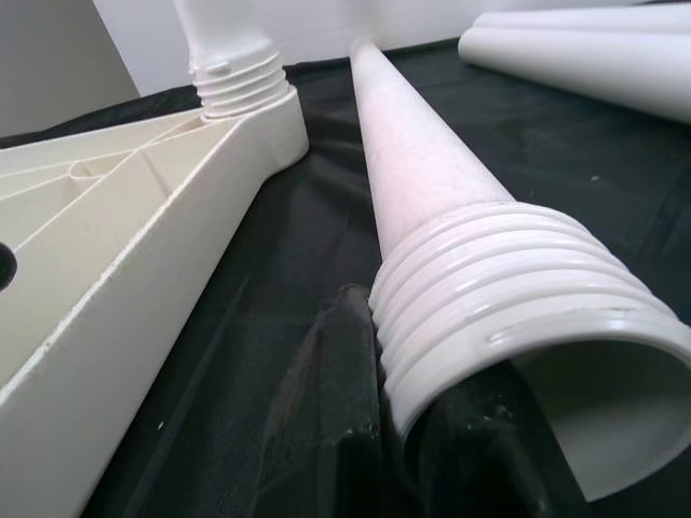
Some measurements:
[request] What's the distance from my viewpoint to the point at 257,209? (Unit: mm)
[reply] 258 millimetres
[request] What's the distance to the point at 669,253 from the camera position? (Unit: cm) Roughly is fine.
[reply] 15 centimetres
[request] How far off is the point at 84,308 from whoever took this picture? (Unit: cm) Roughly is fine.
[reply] 12 centimetres
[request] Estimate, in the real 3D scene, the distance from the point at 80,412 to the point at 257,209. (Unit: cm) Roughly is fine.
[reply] 16 centimetres
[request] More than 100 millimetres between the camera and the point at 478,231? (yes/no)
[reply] no
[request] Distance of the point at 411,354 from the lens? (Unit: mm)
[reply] 63 millimetres
